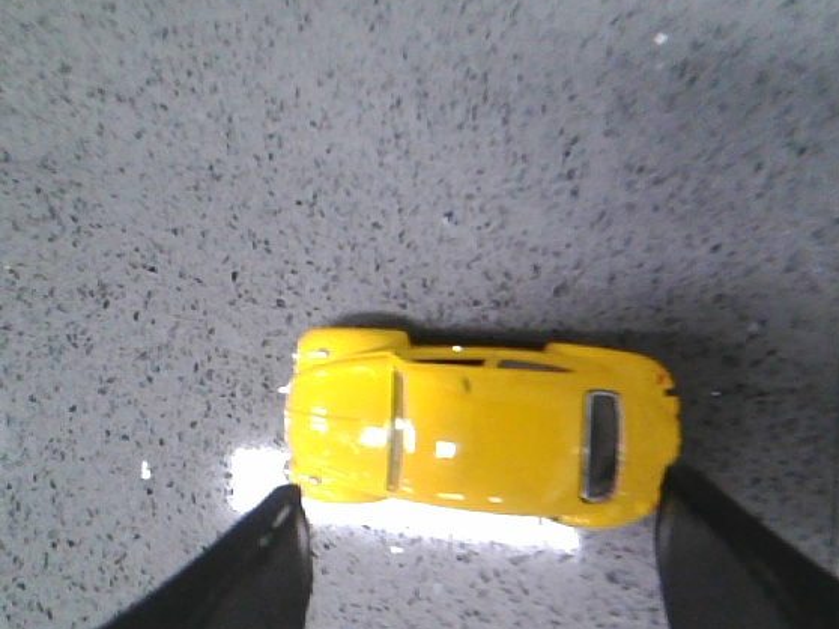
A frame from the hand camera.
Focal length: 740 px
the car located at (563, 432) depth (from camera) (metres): 0.17
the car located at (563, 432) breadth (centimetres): 4
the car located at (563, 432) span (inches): 4
